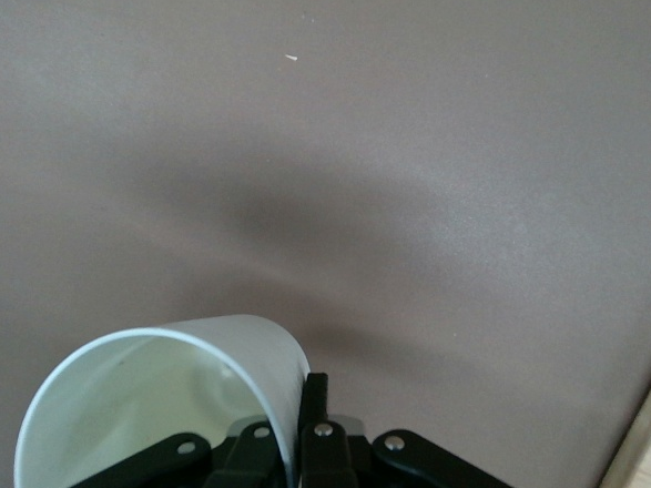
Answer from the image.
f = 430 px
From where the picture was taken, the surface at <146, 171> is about 230 millimetres away.
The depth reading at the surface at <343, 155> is 217 millimetres.
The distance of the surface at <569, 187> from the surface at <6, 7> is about 310 millimetres.
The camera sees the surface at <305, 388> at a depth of 147 millimetres.
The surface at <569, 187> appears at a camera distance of 205 millimetres.
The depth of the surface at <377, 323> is 221 millimetres.
